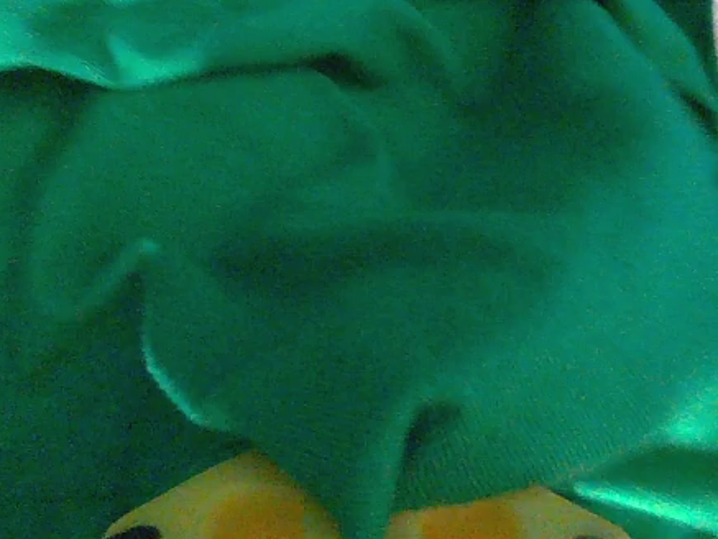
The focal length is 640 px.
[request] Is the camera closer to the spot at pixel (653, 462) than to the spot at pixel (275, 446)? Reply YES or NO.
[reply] NO.
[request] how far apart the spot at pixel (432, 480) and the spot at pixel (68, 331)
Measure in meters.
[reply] 0.078
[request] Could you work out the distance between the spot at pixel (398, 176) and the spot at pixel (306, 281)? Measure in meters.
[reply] 0.045
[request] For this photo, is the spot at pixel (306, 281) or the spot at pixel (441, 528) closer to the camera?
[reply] spot at pixel (441, 528)
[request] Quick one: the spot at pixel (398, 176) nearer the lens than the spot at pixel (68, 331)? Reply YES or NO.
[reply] NO.
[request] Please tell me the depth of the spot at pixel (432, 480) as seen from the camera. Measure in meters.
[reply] 0.075
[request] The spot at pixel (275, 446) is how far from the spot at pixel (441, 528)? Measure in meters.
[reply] 0.023
